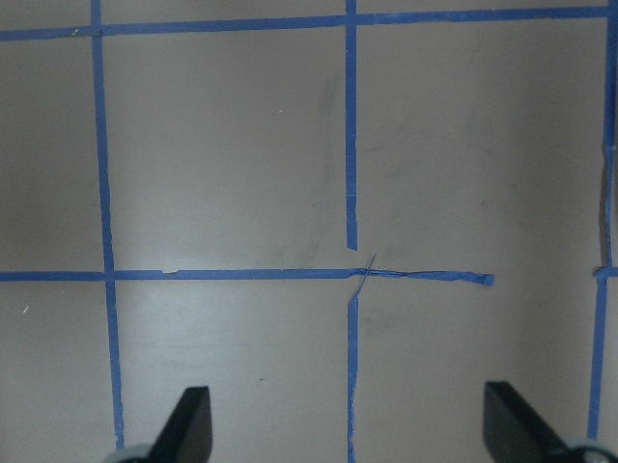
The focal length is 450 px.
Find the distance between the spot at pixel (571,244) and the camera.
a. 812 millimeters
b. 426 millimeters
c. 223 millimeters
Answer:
b.
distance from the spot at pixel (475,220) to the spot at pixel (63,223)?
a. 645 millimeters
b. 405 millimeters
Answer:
b.
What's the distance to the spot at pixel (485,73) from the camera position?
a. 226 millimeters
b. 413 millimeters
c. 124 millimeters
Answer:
b.
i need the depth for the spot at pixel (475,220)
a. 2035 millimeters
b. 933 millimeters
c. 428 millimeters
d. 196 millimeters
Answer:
c.
